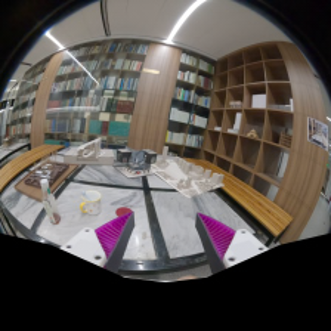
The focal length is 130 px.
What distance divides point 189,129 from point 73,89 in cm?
300.3

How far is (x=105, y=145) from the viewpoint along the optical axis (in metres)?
2.47

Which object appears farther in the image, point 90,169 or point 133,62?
point 133,62

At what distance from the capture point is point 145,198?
2.553ft

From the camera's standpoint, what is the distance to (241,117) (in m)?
1.80

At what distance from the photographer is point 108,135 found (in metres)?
2.42

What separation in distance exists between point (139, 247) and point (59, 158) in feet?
4.25

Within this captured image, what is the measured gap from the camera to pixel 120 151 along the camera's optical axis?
1045mm

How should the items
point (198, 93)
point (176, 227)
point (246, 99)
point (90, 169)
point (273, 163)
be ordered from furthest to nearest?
point (198, 93)
point (246, 99)
point (273, 163)
point (90, 169)
point (176, 227)

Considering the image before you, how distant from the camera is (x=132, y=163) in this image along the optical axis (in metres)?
1.10

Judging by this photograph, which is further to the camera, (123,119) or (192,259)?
(123,119)

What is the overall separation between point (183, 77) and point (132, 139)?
5.863 ft

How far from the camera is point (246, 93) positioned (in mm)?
1663

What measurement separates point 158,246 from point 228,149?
8.419 feet

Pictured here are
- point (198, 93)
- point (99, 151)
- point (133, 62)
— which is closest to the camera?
point (99, 151)

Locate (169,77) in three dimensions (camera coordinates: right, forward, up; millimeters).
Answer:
(74, 2296, 1865)

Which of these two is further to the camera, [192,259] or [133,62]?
[133,62]

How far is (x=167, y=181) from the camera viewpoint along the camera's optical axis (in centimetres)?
108.4

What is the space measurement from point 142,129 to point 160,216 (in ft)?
7.17

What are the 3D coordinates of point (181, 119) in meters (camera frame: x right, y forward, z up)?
(0.331, 2.665, 0.997)

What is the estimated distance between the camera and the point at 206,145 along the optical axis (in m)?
2.95

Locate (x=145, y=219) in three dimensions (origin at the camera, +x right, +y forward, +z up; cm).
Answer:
(-10.0, 59.5, -26.9)

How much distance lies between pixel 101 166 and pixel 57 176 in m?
0.49
